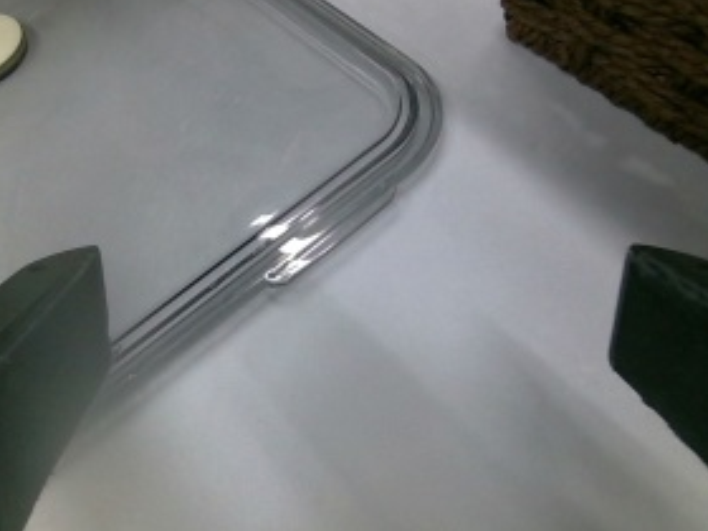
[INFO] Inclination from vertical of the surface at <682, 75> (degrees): 3
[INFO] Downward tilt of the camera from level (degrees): 63
